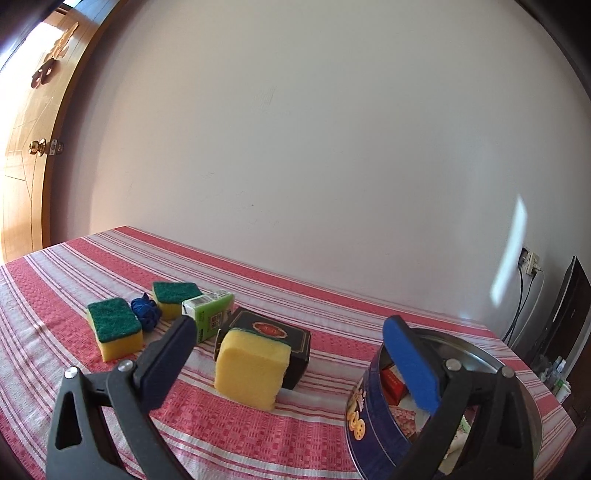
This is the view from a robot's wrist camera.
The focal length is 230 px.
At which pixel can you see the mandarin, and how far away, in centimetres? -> No mandarin visible.
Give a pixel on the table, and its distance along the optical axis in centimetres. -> (229,436), 13.5 centimeters
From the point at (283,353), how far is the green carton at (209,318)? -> 11.0 centimeters.
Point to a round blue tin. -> (373,425)
